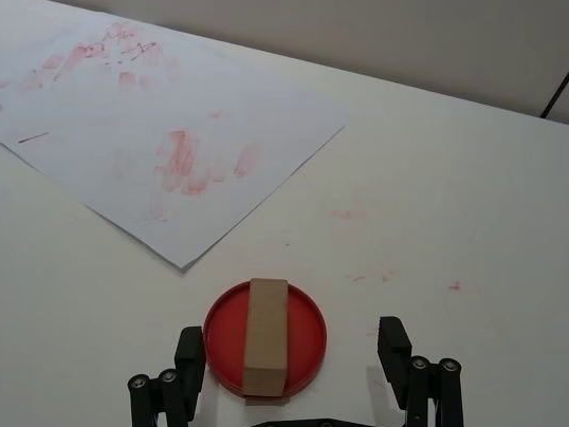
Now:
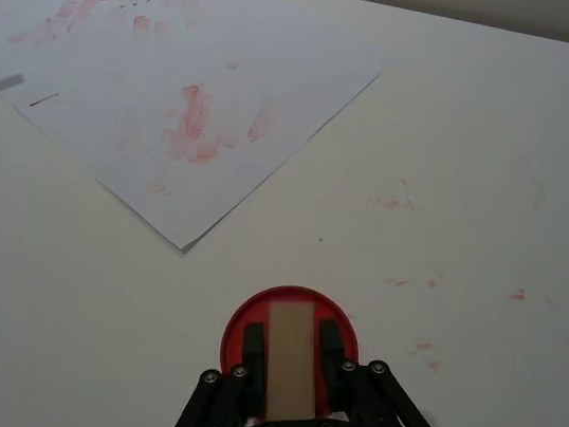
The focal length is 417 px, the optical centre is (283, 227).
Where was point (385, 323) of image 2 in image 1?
[346, 312]
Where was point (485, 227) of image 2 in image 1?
[422, 234]
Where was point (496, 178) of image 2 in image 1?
[427, 196]
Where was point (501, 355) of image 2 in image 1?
[444, 333]
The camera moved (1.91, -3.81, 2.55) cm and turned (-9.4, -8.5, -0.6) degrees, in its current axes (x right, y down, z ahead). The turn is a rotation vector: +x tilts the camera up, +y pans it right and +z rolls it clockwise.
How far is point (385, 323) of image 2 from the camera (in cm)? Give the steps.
Same point in image 1: (346, 312)
Lens distortion: small
Without the rotation = (346, 312) rotated by (9.4, 8.5, 0.6) degrees = (409, 245)
Disparity in y = 245 − 323 = -78 px
Pixels from centre = 245 − 227 = 18 px
Depth = (focal length × move down − pixels from centre × move ahead) ÷ disparity = (417 × (-3.81) − 18 × 2.55) ÷ (-78) = (-1588.77 − 45.9) ÷ (-78) = -1634.67 ÷ (-78) = 21.0 cm
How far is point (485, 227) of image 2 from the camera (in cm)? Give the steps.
Same point in image 1: (422, 234)
Lens distortion: small
Without the rotation = (422, 234) rotated by (9.4, 8.5, 0.6) degrees = (497, 165)
Disparity in y = 165 − 227 = -62 px
Pixels from centre = 165 − 227 = -62 px
Depth = (focal length × move down − pixels from centre × move ahead) ÷ disparity = (417 × (-3.81) − (-62) × 2.55) ÷ (-62) = (-1588.77 − (-158.1)) ÷ (-62) = -1430.67 ÷ (-62) = 23.1 cm
